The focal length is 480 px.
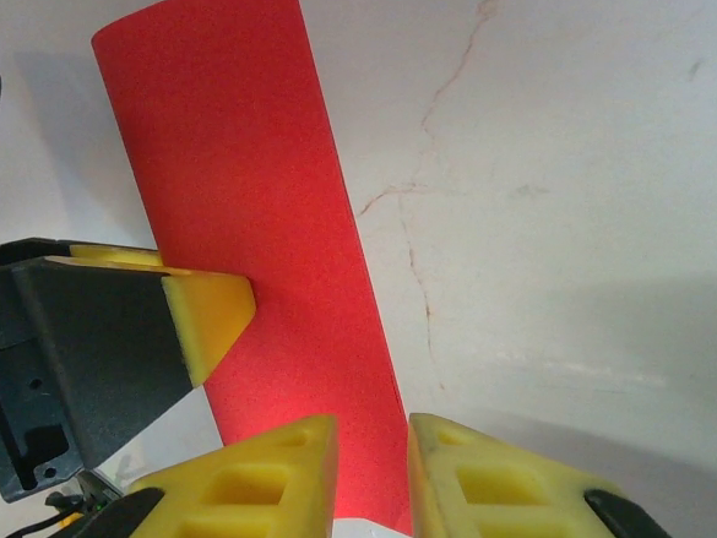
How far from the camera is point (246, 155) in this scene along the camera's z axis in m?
0.17

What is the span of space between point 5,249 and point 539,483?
0.19 meters

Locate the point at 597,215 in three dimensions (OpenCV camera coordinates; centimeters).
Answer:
(4.9, -1.1, 9.7)

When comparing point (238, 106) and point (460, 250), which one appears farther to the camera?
point (238, 106)

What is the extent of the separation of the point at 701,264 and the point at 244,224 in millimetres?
141

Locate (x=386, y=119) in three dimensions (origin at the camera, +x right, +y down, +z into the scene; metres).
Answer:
(0.007, -0.039, 0.126)

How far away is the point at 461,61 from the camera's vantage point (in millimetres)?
108

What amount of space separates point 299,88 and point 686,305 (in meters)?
0.12

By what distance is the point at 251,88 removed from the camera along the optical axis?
6.24 inches

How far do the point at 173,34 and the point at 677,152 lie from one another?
0.17 metres

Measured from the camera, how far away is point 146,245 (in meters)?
0.25

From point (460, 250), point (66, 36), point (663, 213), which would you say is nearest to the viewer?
point (663, 213)

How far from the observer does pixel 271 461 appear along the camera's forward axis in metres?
0.07

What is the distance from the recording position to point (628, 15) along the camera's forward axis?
0.08 metres

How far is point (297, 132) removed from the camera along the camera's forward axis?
0.15 meters

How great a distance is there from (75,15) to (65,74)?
0.129 ft

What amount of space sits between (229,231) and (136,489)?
0.426 ft

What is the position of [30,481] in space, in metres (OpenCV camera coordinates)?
(-0.092, 0.059, 0.135)

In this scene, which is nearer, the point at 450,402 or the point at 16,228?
the point at 450,402

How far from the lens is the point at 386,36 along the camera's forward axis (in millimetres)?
119

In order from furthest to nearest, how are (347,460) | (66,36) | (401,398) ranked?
(66,36)
(347,460)
(401,398)

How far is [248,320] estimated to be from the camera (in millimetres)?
173

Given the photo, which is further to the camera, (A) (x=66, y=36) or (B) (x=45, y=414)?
(A) (x=66, y=36)
